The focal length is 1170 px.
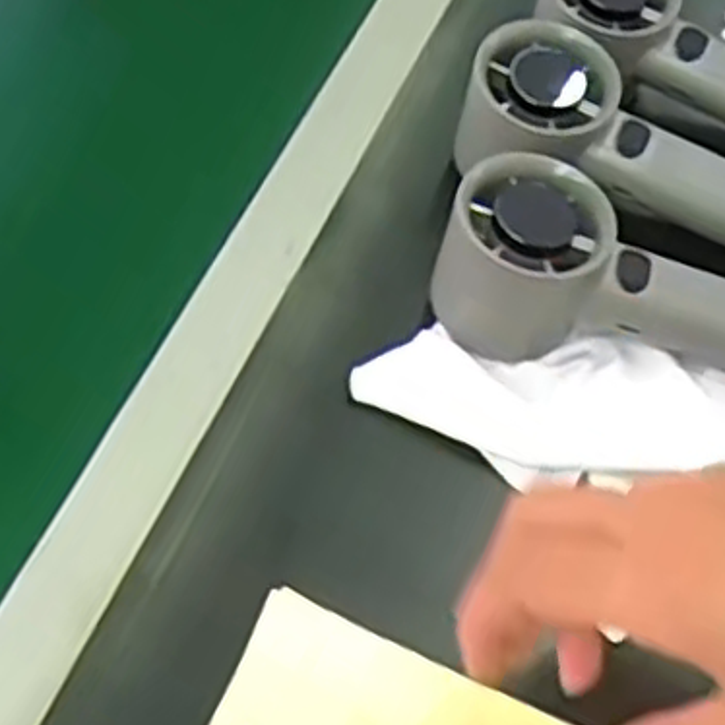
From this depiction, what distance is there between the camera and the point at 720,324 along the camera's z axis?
1.352 feet

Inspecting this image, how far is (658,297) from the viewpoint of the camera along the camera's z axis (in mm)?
411

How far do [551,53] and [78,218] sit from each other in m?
0.413

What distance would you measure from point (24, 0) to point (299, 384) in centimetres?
36.0

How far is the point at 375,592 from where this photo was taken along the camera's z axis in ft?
1.311

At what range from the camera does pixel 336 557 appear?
40.5 centimetres

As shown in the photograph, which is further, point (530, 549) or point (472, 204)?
point (472, 204)

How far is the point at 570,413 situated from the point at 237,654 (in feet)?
0.456

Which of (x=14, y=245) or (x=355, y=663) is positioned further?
(x=14, y=245)

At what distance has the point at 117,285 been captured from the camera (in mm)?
805

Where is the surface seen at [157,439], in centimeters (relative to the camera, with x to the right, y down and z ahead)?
(-7.3, 2.7, 42.9)

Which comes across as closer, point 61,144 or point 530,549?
point 530,549

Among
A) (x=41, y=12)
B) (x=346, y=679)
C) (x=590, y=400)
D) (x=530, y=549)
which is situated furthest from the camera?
(x=41, y=12)

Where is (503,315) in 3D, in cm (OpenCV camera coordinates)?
(5.3, -1.8, 44.1)

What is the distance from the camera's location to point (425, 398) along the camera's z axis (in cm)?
42.5

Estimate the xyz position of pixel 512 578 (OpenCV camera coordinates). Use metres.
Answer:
(0.038, 0.054, 0.298)

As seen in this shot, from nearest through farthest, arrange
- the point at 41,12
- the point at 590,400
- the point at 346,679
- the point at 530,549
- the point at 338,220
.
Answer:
the point at 530,549, the point at 346,679, the point at 590,400, the point at 338,220, the point at 41,12

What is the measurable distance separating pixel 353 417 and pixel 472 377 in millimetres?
47

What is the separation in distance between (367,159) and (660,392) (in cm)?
15.7

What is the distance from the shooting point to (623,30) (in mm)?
465

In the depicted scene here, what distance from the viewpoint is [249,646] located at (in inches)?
14.98

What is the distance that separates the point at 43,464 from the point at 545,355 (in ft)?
1.545

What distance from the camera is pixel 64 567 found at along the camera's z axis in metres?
0.403
